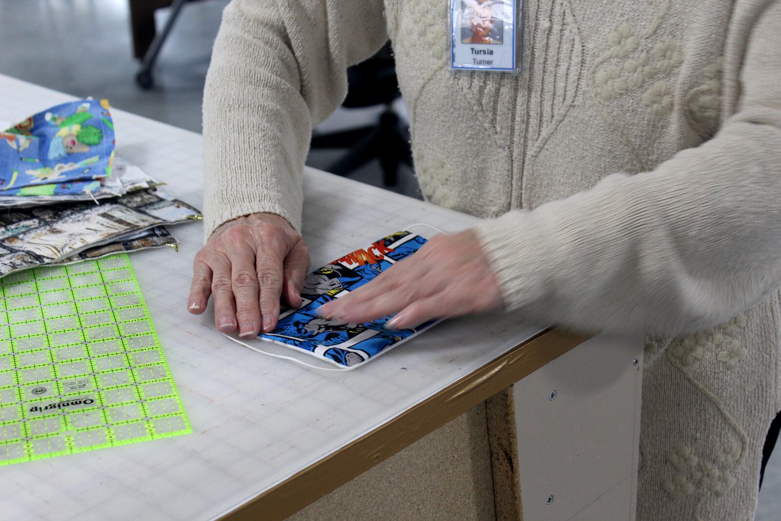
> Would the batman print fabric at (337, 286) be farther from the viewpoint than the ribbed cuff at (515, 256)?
yes
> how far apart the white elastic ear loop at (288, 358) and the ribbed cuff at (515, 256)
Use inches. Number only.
8.5
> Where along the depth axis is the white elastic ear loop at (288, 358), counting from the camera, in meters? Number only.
1.054
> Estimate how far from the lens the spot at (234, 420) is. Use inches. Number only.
38.7
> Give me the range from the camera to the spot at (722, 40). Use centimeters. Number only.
110.1
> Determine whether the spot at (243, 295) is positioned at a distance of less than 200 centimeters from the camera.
yes
